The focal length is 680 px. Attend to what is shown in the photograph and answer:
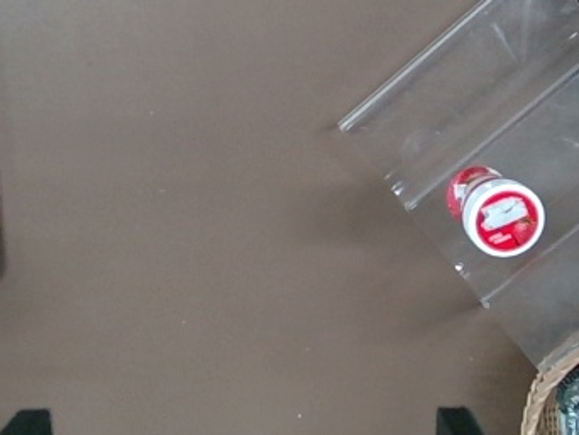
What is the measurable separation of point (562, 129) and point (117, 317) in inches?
17.59

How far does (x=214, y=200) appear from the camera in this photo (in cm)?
61.8

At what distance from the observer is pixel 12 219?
0.630m

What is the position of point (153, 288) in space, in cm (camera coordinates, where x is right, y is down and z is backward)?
(-12.9, 6.7, -64.3)

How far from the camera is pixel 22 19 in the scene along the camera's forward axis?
582 mm

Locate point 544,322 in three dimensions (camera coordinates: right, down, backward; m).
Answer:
(0.225, 0.092, -0.599)

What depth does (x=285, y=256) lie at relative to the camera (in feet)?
2.064

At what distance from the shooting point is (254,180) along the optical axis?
61.2 cm

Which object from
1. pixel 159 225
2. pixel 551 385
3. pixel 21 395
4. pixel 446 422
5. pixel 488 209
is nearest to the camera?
pixel 446 422

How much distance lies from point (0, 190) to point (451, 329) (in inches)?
17.36

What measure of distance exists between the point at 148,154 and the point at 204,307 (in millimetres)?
154

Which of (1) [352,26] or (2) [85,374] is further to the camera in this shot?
(2) [85,374]

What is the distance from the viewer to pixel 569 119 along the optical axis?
59.0 centimetres

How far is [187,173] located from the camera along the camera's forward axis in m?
0.613

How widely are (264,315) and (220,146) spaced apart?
16.7 cm

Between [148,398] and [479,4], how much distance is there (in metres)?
0.482

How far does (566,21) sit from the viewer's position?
56.8 centimetres

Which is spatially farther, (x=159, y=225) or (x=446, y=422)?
(x=159, y=225)

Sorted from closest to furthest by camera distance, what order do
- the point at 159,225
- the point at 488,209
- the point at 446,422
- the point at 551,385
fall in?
the point at 446,422 → the point at 488,209 → the point at 551,385 → the point at 159,225

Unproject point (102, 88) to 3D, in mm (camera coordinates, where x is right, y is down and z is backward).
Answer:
(-167, -115, -595)

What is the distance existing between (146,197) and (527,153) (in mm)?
347

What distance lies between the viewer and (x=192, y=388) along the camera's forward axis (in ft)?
2.196

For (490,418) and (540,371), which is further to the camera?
(490,418)
